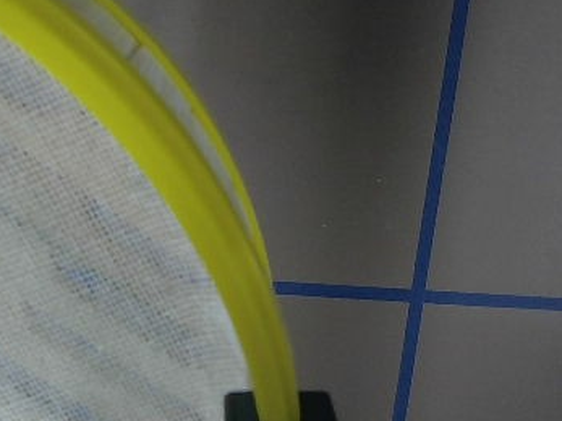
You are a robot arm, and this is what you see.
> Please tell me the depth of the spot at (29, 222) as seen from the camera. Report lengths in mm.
156 millimeters.
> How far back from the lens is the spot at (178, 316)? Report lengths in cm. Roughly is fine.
16 centimeters.
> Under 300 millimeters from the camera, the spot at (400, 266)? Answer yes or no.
No.
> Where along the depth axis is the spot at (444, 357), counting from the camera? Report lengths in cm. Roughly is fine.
58 centimeters.
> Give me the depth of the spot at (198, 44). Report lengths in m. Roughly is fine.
0.49 meters.
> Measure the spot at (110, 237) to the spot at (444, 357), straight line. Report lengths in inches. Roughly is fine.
18 inches.
